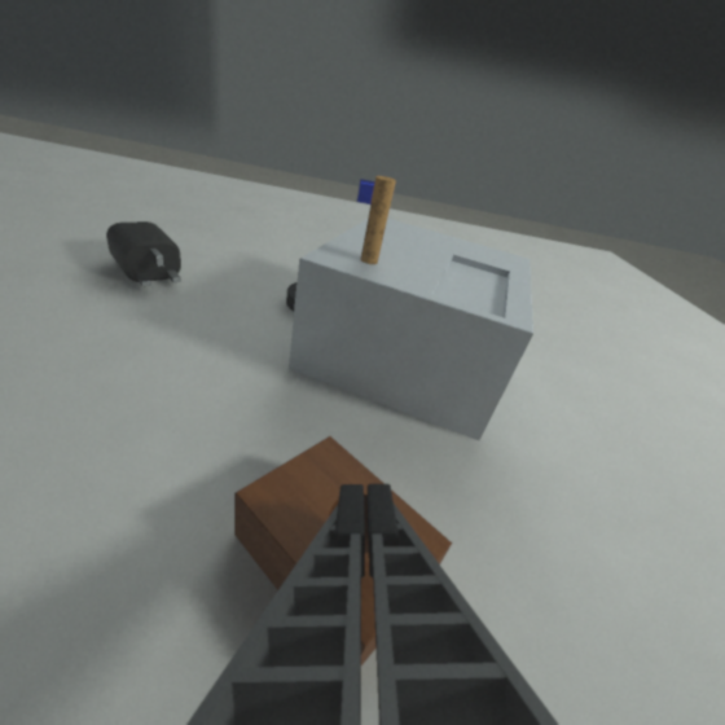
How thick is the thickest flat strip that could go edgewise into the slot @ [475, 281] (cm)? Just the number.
3.9

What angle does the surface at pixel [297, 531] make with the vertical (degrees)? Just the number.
90

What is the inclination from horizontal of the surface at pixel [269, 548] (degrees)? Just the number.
90

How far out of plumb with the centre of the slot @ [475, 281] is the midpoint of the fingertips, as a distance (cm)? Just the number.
15.2

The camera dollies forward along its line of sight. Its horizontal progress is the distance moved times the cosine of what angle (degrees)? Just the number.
34

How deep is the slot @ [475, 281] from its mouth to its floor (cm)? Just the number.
0.5

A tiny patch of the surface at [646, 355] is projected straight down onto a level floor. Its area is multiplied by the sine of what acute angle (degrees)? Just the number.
90

